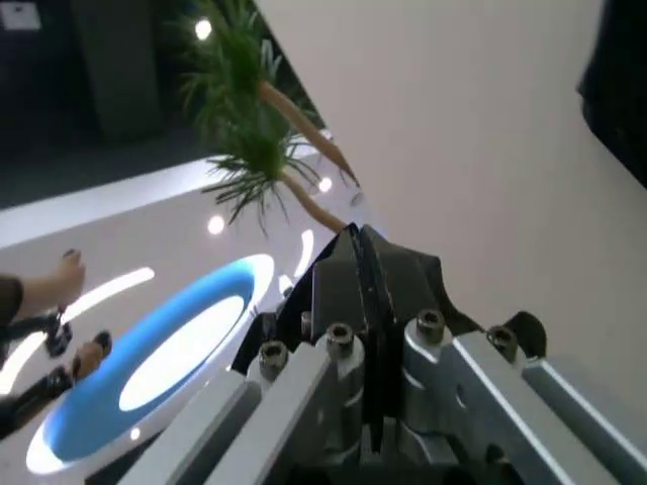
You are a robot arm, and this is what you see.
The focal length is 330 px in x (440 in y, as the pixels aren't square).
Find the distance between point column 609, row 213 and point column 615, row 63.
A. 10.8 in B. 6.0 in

B. 6.0 in

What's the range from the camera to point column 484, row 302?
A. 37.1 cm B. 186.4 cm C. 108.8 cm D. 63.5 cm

D. 63.5 cm

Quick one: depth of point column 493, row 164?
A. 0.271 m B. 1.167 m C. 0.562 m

C. 0.562 m

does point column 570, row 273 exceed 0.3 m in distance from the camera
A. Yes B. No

A. Yes

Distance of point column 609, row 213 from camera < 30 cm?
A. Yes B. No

B. No

